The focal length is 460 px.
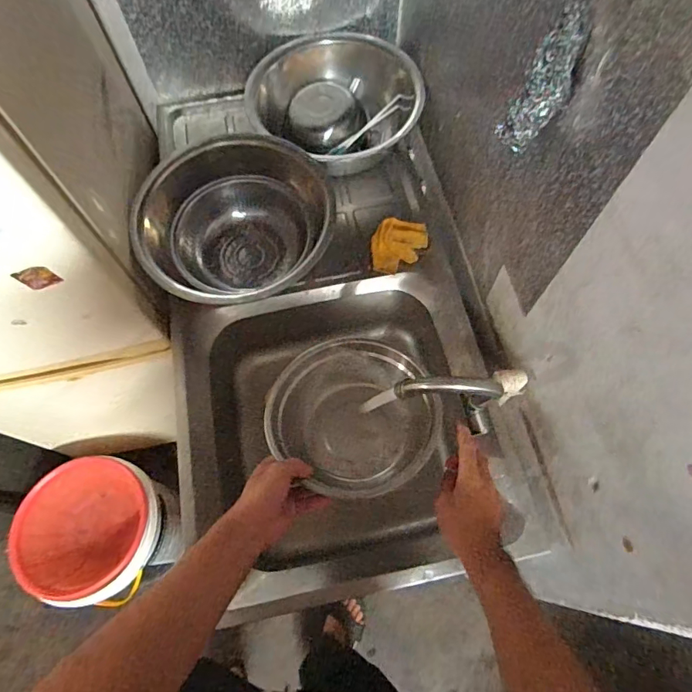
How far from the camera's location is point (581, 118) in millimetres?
452

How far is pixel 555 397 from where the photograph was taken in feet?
1.99

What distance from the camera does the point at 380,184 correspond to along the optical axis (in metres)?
0.93

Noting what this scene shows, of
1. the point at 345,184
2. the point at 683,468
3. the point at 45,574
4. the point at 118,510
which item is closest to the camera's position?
the point at 683,468

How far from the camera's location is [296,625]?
4.342 feet

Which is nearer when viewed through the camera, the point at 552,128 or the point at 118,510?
the point at 552,128

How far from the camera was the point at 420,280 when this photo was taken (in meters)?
0.83

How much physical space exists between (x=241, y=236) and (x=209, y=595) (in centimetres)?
64.5

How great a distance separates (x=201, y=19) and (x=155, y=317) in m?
0.59

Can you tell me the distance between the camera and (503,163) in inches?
25.10

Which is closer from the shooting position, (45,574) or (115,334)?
(115,334)

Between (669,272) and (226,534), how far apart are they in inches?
18.69

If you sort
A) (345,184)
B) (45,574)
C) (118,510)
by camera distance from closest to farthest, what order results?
(345,184) < (45,574) < (118,510)

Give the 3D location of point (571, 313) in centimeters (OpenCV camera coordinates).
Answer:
(26.2, -3.7, 53.4)

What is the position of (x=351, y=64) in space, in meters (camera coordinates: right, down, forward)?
(0.011, -0.617, 1.009)

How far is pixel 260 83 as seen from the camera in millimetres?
877

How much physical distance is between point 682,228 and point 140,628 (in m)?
0.54

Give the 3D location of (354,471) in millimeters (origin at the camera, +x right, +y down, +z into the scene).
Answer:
(12, 178, 654)

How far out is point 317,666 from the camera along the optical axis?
42.19 inches

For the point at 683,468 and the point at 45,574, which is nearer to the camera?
the point at 683,468

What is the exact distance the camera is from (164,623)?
398 millimetres

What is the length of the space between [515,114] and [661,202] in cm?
19.0

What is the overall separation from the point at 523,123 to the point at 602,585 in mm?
565
